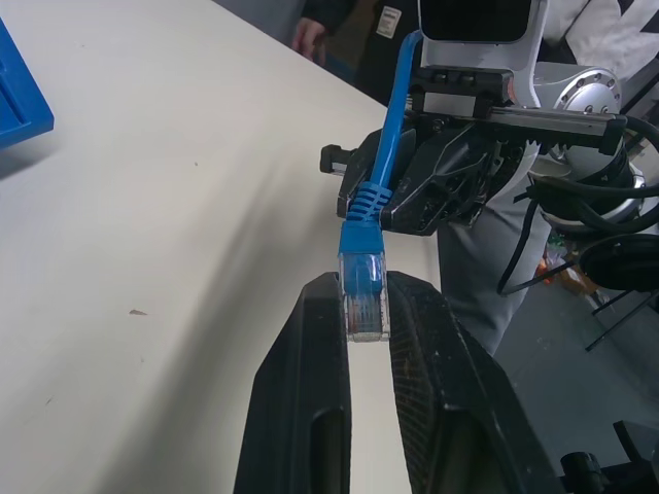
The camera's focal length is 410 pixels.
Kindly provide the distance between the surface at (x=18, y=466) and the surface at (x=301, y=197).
About 22.7cm apart.

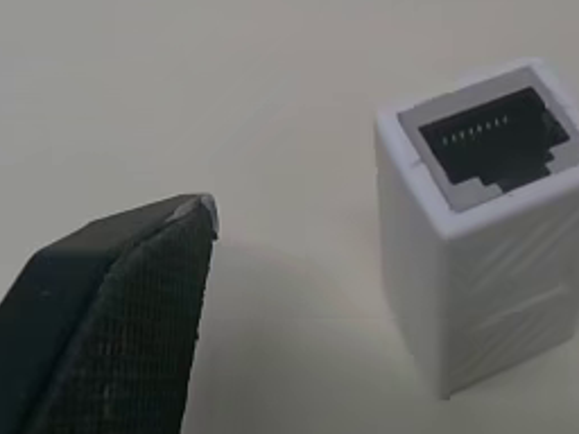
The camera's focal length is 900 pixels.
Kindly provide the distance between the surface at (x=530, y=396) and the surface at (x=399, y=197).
About 3.1cm apart.

